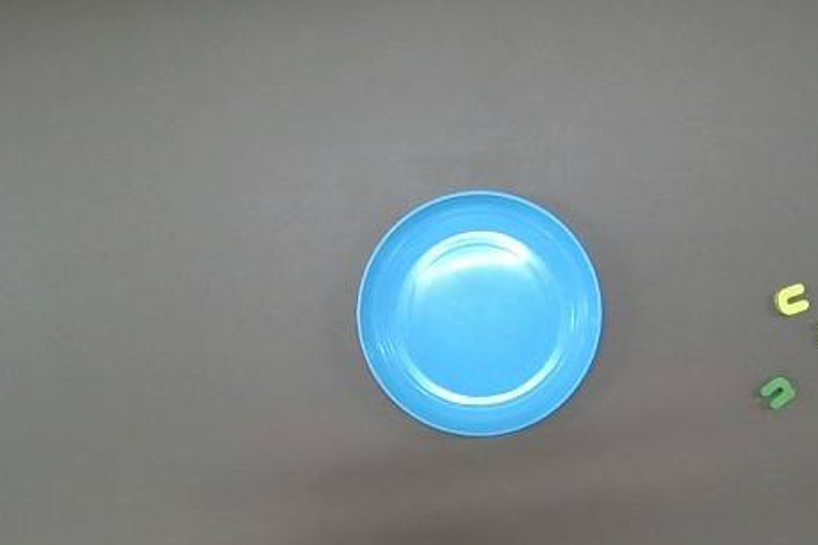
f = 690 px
**please estimate depth for the blue plate
Report lengths in m. Format: JSON**
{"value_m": 0.576}

**Is the breadth of the blue plate smaller than 0.4m? Format: JSON**
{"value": true}

